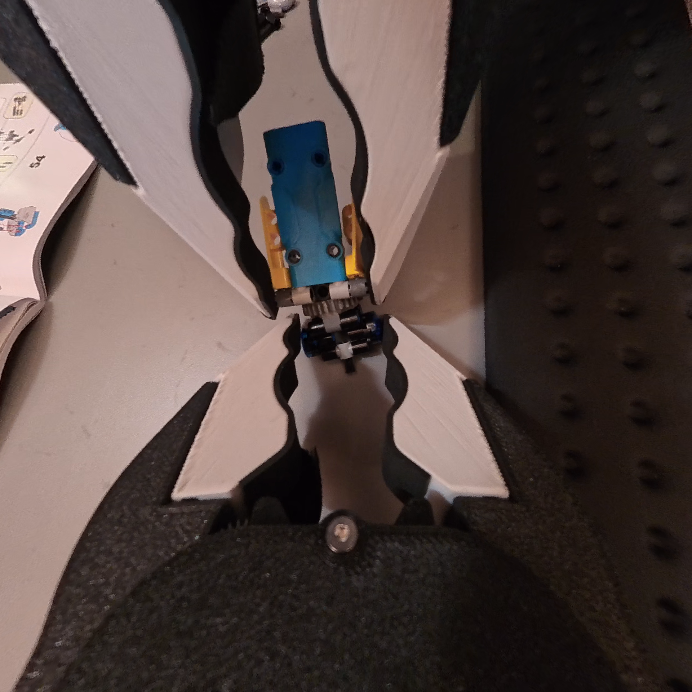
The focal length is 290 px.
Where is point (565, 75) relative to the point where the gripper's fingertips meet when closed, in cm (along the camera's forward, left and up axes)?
(0.4, -11.8, 13.1)

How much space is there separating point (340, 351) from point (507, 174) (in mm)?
129

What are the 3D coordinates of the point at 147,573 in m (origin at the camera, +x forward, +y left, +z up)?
(0.050, 0.034, -0.039)

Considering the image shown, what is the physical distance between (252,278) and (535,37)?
0.22m

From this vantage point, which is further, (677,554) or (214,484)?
(677,554)

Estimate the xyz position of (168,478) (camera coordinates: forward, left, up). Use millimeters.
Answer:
(64, 40, -29)

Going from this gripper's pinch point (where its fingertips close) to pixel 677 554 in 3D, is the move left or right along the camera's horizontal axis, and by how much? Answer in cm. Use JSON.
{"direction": "right", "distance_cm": 11.2}

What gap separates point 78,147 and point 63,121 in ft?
0.70

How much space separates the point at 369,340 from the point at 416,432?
0.07m

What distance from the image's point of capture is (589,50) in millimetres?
157

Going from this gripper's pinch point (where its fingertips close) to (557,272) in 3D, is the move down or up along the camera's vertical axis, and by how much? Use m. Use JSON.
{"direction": "up", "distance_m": 0.019}

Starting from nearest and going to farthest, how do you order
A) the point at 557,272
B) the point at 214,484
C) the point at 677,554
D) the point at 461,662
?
the point at 461,662, the point at 214,484, the point at 677,554, the point at 557,272

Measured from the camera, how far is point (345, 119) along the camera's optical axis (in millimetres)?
194

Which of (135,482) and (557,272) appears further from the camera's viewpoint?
(557,272)

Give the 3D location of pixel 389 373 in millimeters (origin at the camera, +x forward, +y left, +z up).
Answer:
(110, -17, -10)

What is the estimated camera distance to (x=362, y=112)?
64 mm

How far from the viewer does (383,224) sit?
0.09 meters

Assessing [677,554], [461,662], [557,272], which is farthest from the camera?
[557,272]

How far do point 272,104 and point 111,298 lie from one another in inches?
6.69

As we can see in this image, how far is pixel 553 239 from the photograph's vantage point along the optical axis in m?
0.14

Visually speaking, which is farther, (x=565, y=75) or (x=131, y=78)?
(x=565, y=75)

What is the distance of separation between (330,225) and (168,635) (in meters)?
0.12

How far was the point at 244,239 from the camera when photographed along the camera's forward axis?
9.3cm

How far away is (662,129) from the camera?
0.451ft

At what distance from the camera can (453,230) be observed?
166 millimetres

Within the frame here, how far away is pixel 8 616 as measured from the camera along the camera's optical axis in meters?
0.14

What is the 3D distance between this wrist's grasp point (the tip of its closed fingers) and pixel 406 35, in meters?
0.11
